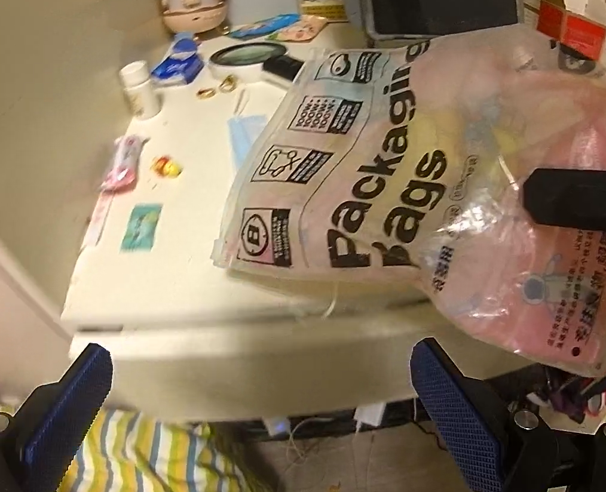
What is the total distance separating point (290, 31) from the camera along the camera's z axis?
1.700 ft

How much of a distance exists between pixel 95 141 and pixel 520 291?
1.070ft

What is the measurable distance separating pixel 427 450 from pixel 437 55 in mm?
925

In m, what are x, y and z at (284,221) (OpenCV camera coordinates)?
(-0.008, -0.011, 0.157)

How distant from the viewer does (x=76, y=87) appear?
24.1cm

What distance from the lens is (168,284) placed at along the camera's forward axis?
226 millimetres

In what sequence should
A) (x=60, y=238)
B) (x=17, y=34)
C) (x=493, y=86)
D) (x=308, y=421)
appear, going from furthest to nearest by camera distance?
(x=308, y=421) → (x=60, y=238) → (x=17, y=34) → (x=493, y=86)

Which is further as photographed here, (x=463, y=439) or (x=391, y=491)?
(x=391, y=491)

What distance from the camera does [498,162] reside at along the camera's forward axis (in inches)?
4.63

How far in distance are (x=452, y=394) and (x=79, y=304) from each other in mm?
230

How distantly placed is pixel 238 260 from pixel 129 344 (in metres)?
0.11

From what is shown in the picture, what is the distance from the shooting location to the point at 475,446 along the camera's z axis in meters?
0.07

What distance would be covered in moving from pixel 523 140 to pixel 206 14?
547 millimetres

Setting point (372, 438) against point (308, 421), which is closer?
point (308, 421)

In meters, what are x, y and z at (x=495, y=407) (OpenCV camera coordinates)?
(0.048, 0.039, 0.075)

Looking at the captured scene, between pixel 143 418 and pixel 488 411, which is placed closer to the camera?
pixel 488 411

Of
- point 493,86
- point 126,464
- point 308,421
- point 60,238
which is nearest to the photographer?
point 493,86

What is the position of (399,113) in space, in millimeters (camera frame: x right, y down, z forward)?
(46, -62, 161)

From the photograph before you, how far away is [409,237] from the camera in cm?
12.3

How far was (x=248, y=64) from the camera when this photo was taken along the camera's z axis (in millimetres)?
392

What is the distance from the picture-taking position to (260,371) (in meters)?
0.24

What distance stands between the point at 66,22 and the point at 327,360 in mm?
334

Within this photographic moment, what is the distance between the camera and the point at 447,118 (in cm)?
14.2
